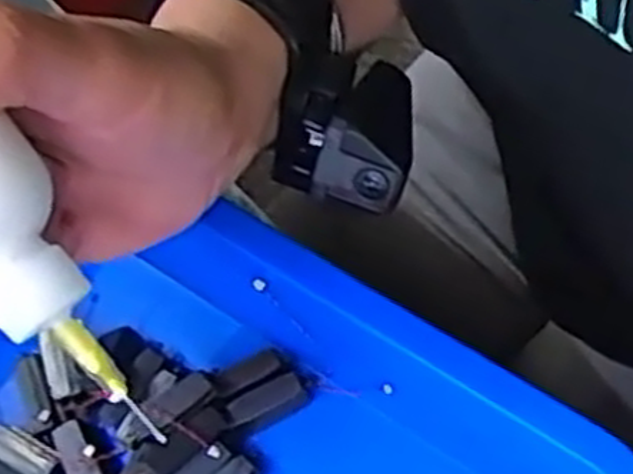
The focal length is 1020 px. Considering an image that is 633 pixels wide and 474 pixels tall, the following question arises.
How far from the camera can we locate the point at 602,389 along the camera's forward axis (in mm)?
461

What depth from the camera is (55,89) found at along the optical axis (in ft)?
0.745

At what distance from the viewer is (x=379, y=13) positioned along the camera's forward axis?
39.3cm

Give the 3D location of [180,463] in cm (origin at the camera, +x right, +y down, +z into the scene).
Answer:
(-4.1, 7.1, 32.3)

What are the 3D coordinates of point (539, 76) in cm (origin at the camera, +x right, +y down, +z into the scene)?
(7.4, -5.3, 33.5)

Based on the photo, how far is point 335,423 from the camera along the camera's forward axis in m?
0.329

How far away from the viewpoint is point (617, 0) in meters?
0.272

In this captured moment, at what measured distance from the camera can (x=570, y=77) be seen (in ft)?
1.036

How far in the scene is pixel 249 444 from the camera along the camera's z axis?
1.088 feet

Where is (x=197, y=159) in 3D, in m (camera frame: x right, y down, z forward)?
(-0.030, -0.020, 0.279)

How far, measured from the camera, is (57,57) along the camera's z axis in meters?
0.222

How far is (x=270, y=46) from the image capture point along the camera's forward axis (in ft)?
1.037

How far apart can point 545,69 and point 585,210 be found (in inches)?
3.61
